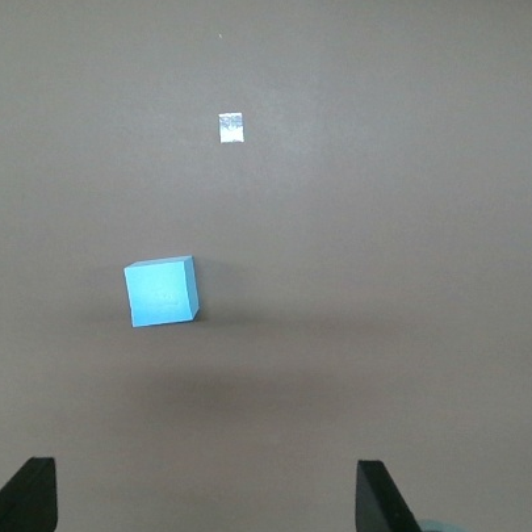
The three-part move needed to put the fingertips on the sky-blue block is 6.7 cm to the left, 2.6 cm up and 34.0 cm forward.
